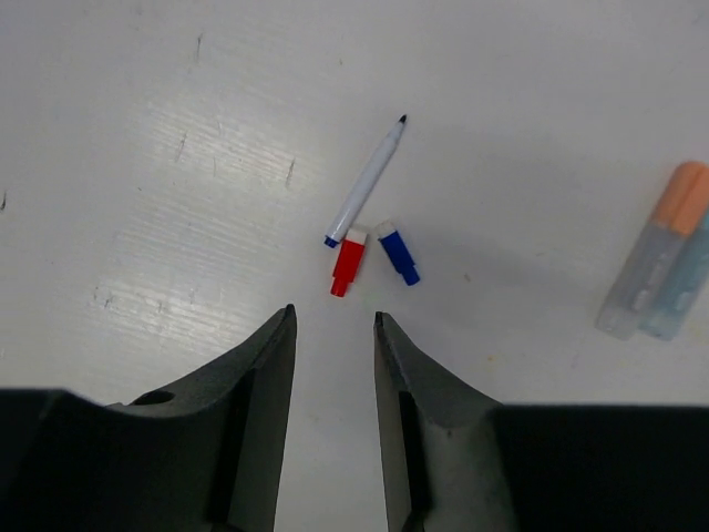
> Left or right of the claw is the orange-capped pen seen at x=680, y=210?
Right.
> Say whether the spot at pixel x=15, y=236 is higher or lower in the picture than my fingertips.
Higher.
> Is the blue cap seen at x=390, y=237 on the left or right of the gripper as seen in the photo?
Right.
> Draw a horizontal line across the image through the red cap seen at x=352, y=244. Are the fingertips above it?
No.
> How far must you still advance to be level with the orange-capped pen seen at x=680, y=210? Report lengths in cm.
11.6 cm.
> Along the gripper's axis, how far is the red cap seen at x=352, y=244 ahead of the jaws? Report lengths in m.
0.091 m.
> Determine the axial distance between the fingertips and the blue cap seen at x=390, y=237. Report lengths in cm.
9.4 cm.
